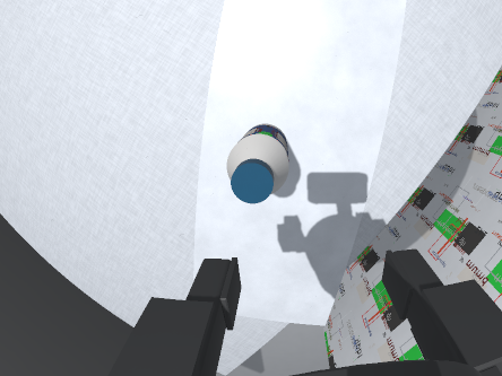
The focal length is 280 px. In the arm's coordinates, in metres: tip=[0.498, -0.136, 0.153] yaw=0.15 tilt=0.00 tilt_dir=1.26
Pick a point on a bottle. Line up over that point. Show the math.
Bottle: at (256, 172)
Where the gripper would land: (294, 154)
Offset right in the picture: about -0.031 m
Offset up in the picture: about 0.021 m (as if seen from straight overhead; perspective puts the point's pixel below the landing spot)
Picture right, in the arm's axes = (cos(yaw), sin(yaw)) = (cos(0.15), sin(0.15)) = (0.989, 0.149)
Picture up, in the arm's axes = (-sin(yaw), cos(yaw)) = (-0.149, 0.989)
Move = offset right * picture right + offset up * picture up = -0.031 * (0.989, 0.149) + 0.021 * (-0.149, 0.989) = (-0.034, 0.016) m
Goal = tip + move = (0.498, -0.136) + (-0.034, 0.016) = (0.464, -0.120) m
Distance to move = sqrt((-0.034)^2 + 0.016^2) = 0.038 m
Already lined up (within 0.02 m)? 0.038 >= 0.02, so no
